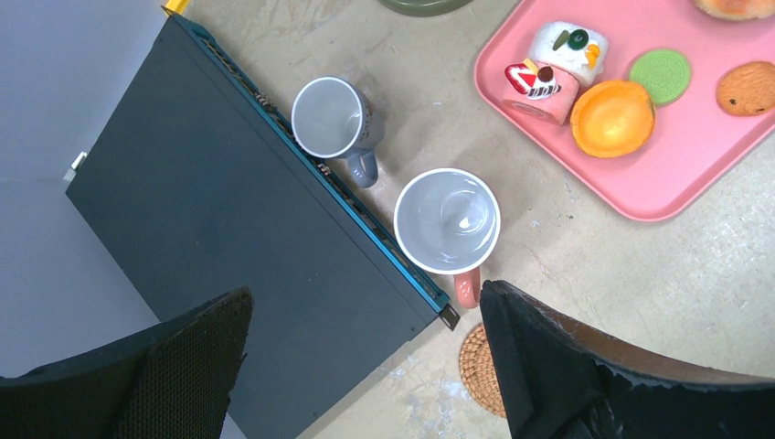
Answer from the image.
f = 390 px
Would the pink tray @ <650, 182> mostly fit inside a crop of the image's right half?
(A) yes
(B) no
-> (A) yes
If the image centre were the origin and the x-axis pointed left, would the pink tray @ <650, 182>'s x value be negative or positive?
(A) positive
(B) negative
-> (B) negative
